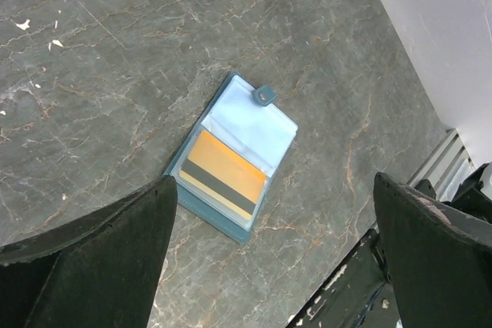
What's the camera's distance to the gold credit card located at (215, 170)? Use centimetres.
about 32.8 centimetres

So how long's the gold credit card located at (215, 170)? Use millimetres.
about 84 millimetres

